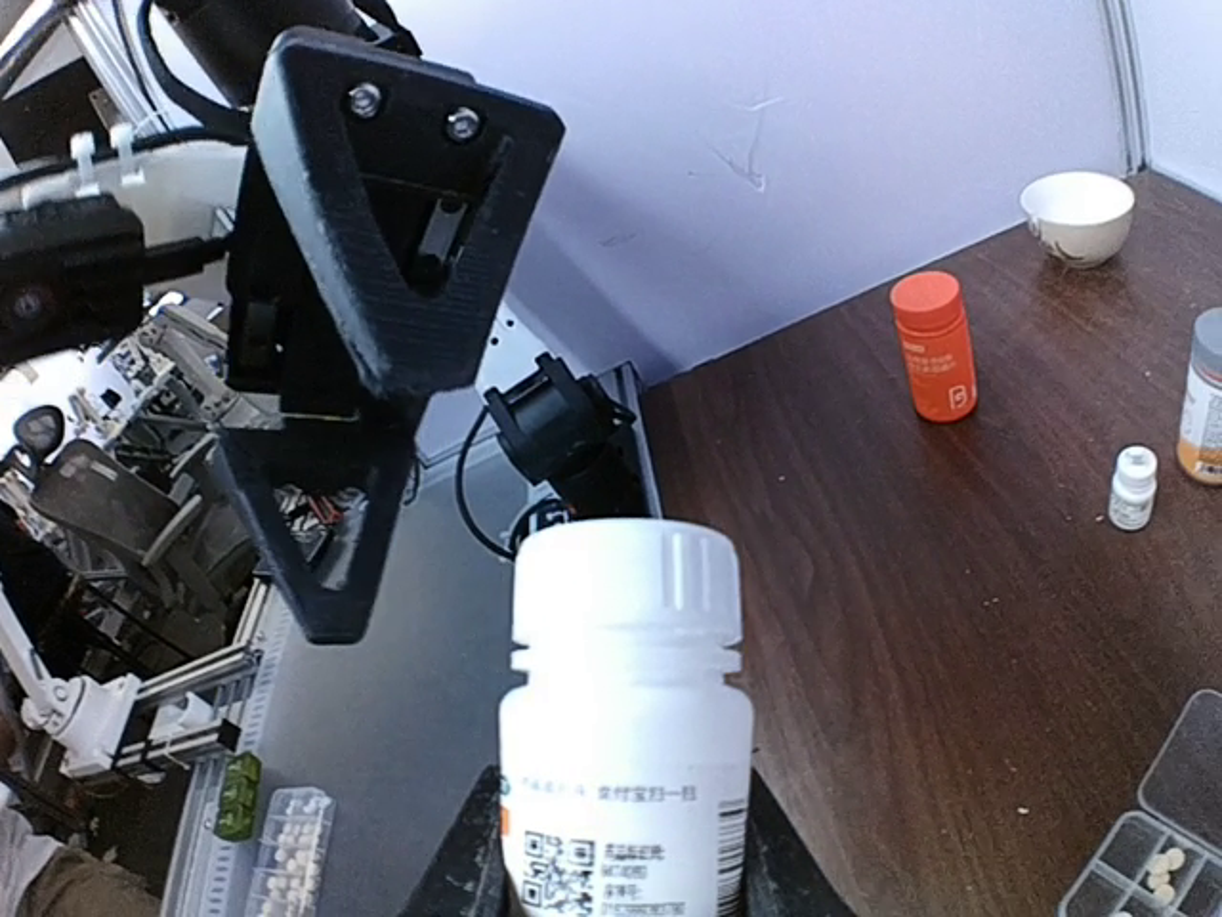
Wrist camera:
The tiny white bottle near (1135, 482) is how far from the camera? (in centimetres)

It's roughly 30 centimetres from the lens.

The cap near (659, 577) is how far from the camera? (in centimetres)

It's roughly 7 centimetres from the lens.

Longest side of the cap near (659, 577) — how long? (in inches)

I'd guess 1 inch.

